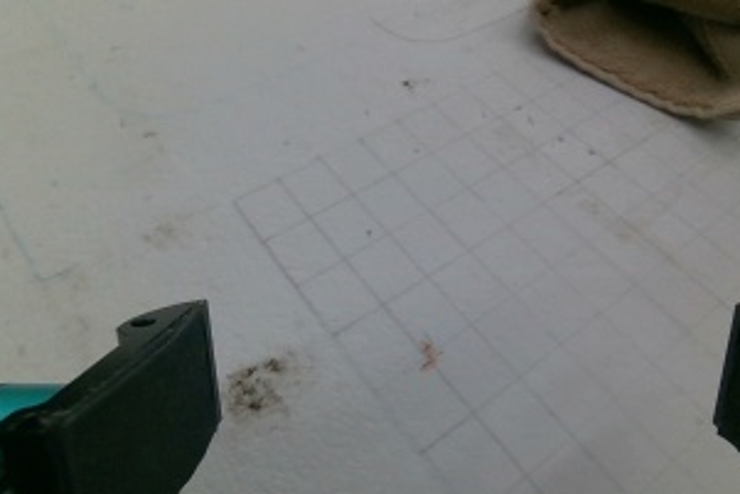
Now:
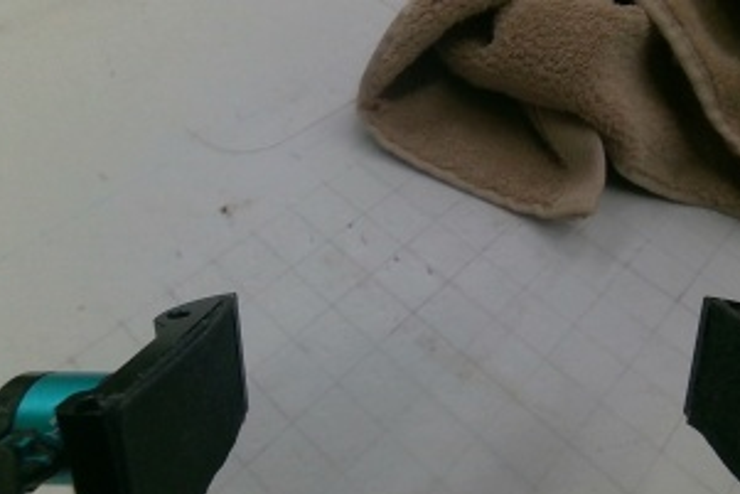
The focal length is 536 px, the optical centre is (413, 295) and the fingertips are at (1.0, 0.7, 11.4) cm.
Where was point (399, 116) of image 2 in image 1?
[566, 24]
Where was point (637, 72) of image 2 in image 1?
out of view
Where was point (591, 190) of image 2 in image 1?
out of view
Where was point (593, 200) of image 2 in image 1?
out of view
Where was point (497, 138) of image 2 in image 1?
[658, 50]
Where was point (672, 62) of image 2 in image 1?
out of view
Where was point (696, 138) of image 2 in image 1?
out of view
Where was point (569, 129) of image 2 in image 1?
[737, 39]
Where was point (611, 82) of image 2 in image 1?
out of view
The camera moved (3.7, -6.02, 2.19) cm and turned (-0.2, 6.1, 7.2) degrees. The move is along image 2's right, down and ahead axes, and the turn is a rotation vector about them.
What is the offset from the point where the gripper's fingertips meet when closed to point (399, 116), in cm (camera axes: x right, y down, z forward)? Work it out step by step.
In image 1: (566, 24)
Lens distortion: small
With the camera's turn undone = (566, 24) rotated by (0.2, -6.1, -7.2) degrees = (472, 14)
Shift in y = 14 - 116 = -102 px
Pixels from centre = 14 - 295 = -281 px
Depth = (focal length · move down - pixels from centre · move ahead) / shift = (536 · (-6.02) - (-281) · 2.19) / (-102) = (-3226.72 - (-615.39)) / (-102) = -2611.33 / (-102) = 25.6 cm
Right of the camera = (x - centre x) · depth / focal length = (399 - 413) · 25.6 / 536 = -0.7 cm
Down from the camera = (y - centre y) · depth / focal length = (116 - 295) · 25.6 / 536 = -8.5 cm
From the fingertips = (right, down, depth) - fingertips = (-0.7, -8.5, 25.6) - (1.0, 0.7, 11.4) = (-1.7, -9.2, 14.2) cm
Between the fingers? no
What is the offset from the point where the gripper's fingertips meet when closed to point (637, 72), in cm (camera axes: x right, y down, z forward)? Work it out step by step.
In image 1: out of view, so can't triangulate
Estimated depth ≈ 22.1 cm
Right of the camera = (x - centre x) · depth / focal length = (637 - 413) · 22.1 / 536 = 9.2 cm
Down from the camera = (y - centre y) · depth / focal length = (72 - 295) · 22.1 / 536 = -9.2 cm
From the fingertips = (right, down, depth) - fingertips = (9.2, -9.2, 22.1) - (1.0, 0.7, 11.4) = (8.2, -9.9, 10.7) cm
Between the fingers? no
